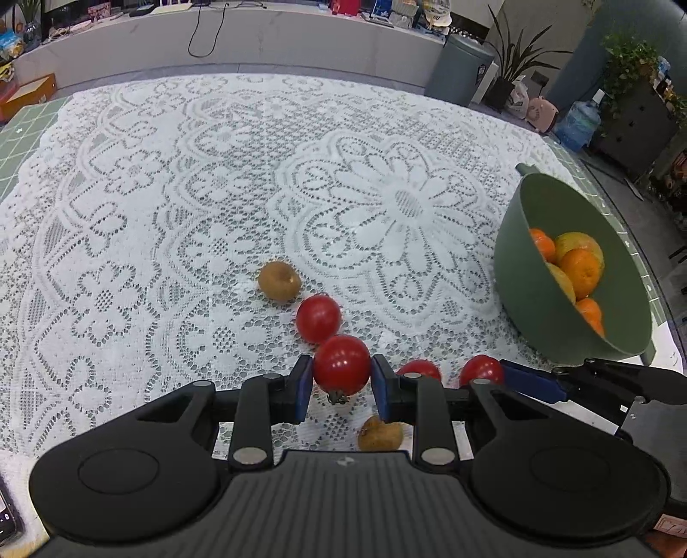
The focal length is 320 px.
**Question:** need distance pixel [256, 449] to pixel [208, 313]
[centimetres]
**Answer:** 15.8 centimetres

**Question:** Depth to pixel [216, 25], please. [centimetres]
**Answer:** 103.0 centimetres

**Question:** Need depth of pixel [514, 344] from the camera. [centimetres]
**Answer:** 25.2 centimetres

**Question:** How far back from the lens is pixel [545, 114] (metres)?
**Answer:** 1.684 metres

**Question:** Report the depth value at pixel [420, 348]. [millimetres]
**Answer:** 228 millimetres

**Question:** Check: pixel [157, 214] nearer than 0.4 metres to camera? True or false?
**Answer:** true

